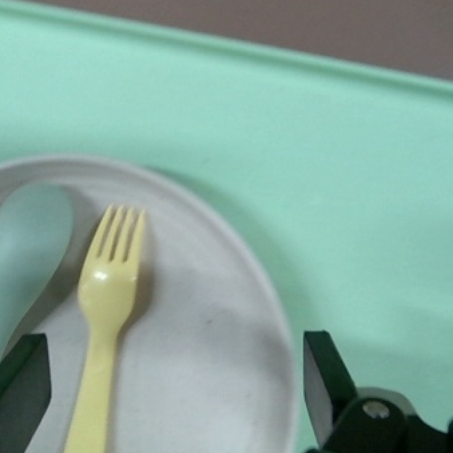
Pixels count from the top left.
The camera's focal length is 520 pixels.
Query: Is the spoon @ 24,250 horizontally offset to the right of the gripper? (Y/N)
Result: N
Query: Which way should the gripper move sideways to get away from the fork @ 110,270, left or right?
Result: right
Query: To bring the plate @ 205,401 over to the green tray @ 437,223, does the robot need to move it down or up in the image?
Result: up
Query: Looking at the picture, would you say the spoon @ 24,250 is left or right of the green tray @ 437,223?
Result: left
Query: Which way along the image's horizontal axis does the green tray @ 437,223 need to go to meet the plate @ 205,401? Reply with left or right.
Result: left
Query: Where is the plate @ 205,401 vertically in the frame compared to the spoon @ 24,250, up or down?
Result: down
